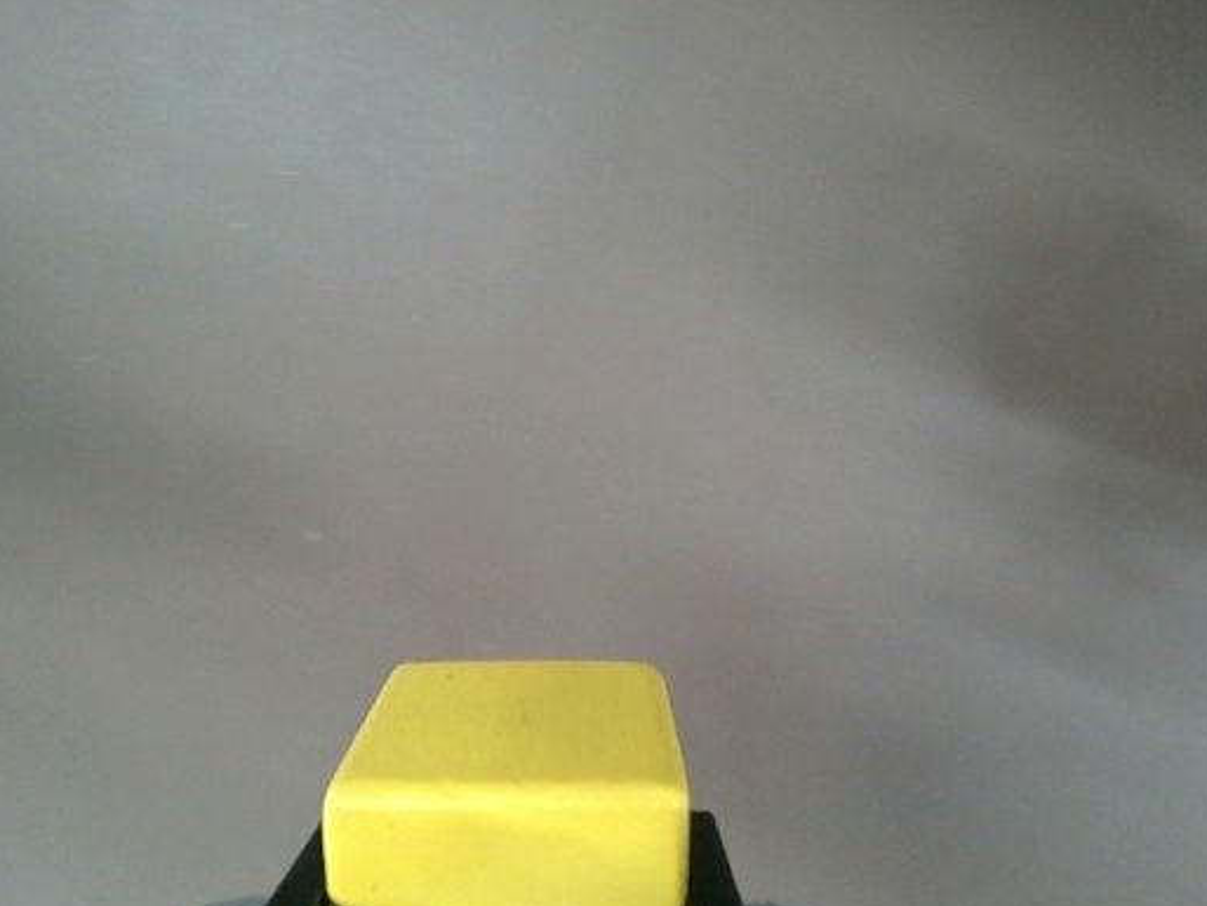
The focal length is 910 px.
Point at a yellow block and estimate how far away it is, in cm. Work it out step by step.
Location: (511, 813)
Edge pixels: (328, 875), (685, 875)
Size in the image = 685 - 328 = 357 px
True size ≈ 4.8 cm
Depth = focal length * true size / size in the image = 910 * 4.8 / 357 = 12.2 cm
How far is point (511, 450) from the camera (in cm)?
42.5
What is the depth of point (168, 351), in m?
0.42
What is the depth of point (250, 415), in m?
0.43
